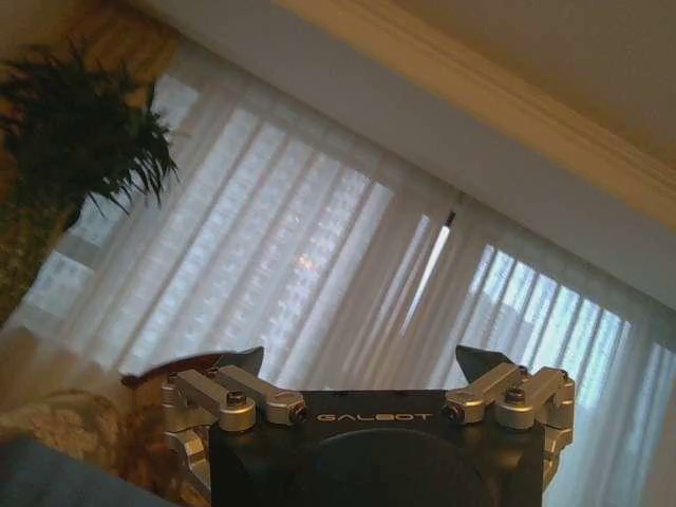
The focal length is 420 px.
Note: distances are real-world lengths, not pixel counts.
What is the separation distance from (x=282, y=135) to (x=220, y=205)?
562 mm

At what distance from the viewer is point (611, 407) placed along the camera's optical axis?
257.6 cm

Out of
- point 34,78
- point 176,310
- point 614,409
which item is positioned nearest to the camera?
point 34,78

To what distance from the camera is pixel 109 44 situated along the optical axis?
86.46 inches

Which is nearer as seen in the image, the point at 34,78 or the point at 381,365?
the point at 34,78

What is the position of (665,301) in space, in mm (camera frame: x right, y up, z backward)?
(1906, -255, -2384)

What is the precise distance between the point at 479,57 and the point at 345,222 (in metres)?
1.125

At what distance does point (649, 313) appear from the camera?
2.719 metres

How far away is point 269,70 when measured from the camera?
2154 mm

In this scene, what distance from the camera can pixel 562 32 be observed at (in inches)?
57.94

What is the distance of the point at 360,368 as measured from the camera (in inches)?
93.17

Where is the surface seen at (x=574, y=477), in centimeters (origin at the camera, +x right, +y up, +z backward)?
(141.8, -132.8, -246.7)

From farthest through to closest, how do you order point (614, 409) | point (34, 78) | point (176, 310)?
1. point (614, 409)
2. point (176, 310)
3. point (34, 78)

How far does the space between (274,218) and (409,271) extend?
867mm

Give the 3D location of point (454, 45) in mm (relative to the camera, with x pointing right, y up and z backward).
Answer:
(479, 877, -1701)

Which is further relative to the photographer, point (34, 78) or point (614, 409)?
point (614, 409)

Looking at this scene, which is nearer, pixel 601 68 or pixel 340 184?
pixel 601 68

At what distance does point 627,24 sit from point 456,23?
1.914 ft

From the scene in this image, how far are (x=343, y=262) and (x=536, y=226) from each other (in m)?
1.113

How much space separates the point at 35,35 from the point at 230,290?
158.9 centimetres

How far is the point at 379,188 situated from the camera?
2543mm

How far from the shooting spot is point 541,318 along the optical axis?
102.56 inches

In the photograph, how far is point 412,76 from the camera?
169.3cm
